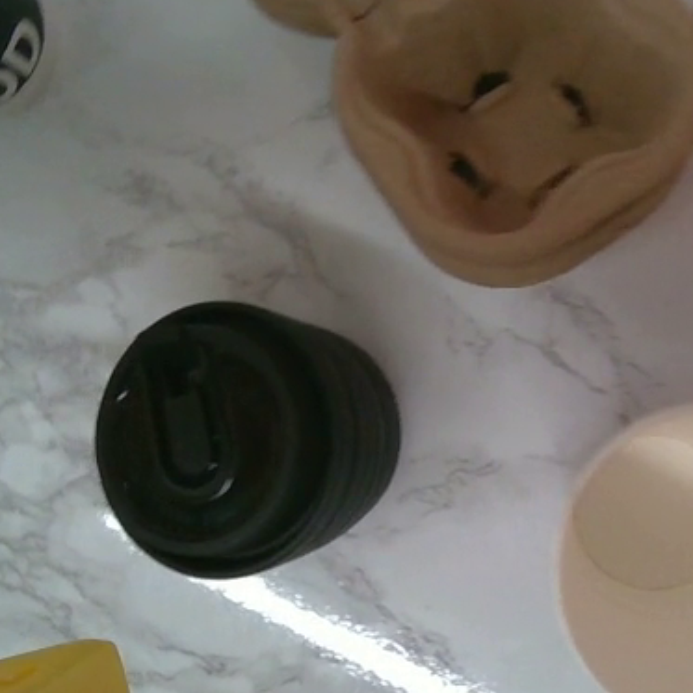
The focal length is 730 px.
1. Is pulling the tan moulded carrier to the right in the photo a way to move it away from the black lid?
yes
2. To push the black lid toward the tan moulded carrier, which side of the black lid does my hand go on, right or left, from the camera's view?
left
